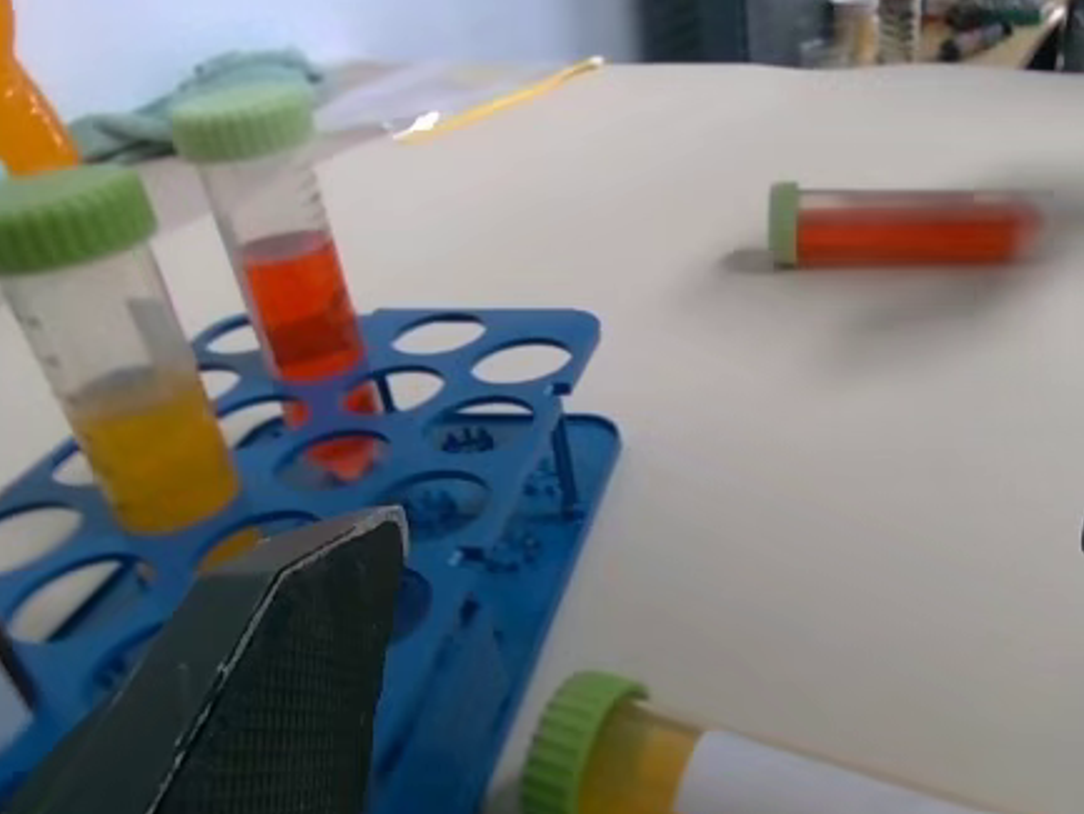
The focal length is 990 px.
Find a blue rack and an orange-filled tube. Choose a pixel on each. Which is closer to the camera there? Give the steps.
Blue rack: at (494, 474), depth ≈ 22.1 cm
Orange-filled tube: at (822, 226), depth ≈ 40.7 cm
Compare the depths: 22.1 < 40.7
Answer: blue rack
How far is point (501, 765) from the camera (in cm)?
20.5
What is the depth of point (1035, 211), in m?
0.399
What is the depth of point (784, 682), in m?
0.218
